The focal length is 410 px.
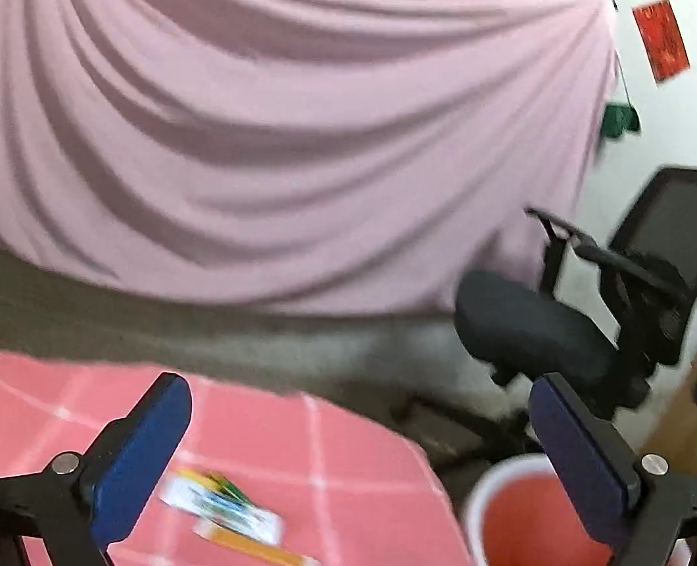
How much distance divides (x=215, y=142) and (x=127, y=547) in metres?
0.877

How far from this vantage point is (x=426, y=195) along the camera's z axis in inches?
40.74

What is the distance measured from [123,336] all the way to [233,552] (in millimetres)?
1089

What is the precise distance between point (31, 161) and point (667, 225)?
1569 mm

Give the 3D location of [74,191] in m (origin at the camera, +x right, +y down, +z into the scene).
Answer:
(-0.692, -0.220, 0.829)

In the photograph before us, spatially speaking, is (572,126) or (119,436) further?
(572,126)

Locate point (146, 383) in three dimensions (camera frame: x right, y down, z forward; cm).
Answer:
(-18.0, 9.1, 32.0)

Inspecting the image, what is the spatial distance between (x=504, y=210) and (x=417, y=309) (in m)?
0.383

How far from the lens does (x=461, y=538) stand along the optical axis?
0.261 m

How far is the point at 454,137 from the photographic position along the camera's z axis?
1010 millimetres

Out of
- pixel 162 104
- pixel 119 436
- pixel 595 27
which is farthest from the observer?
pixel 595 27

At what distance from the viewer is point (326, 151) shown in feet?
3.115

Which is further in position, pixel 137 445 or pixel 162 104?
pixel 162 104

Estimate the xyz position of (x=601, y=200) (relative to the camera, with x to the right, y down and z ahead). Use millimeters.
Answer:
(898, -281, 1208)

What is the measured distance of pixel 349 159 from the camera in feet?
3.184

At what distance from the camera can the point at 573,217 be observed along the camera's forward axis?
1115 mm

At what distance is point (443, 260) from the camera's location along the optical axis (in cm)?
111.6

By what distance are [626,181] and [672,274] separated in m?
0.756

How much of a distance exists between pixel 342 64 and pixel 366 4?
169mm

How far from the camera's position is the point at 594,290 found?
4.355 feet

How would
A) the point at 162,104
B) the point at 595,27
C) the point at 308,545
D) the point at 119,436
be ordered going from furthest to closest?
the point at 595,27
the point at 162,104
the point at 308,545
the point at 119,436

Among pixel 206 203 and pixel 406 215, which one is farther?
pixel 406 215

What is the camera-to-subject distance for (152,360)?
114.6cm
